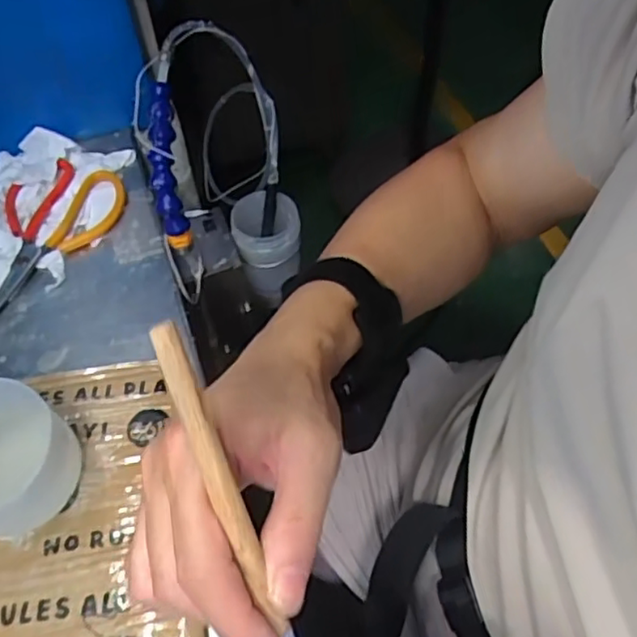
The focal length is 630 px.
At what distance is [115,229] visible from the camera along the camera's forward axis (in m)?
0.613

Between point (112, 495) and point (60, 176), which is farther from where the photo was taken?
point (60, 176)

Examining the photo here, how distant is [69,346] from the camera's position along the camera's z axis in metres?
0.538

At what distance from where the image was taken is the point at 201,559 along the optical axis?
0.224m

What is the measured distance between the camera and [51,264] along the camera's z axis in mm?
594

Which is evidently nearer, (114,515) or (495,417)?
(495,417)

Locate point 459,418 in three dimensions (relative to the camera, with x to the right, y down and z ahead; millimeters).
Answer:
(105, 75, 481)

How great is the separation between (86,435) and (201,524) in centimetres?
29.3

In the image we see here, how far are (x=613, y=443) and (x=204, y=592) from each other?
161 mm

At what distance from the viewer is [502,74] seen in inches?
58.05

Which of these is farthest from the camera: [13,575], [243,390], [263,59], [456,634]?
[263,59]

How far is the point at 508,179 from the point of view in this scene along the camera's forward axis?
37.7 centimetres

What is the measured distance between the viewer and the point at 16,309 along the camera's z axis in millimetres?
569

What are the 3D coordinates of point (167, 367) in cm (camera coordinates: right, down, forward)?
(-5.2, 1.7, 21.8)

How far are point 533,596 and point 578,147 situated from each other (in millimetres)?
227

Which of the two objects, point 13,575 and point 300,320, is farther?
point 13,575

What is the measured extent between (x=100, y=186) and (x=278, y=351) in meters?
0.421

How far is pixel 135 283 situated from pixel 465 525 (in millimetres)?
363

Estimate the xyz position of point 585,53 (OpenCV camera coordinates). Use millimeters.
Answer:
(124, -124, 297)

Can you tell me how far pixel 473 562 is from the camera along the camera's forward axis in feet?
1.193

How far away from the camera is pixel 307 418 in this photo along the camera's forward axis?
0.854 ft

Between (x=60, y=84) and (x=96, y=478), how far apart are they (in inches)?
17.69

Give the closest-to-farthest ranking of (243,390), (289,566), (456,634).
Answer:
1. (289,566)
2. (243,390)
3. (456,634)
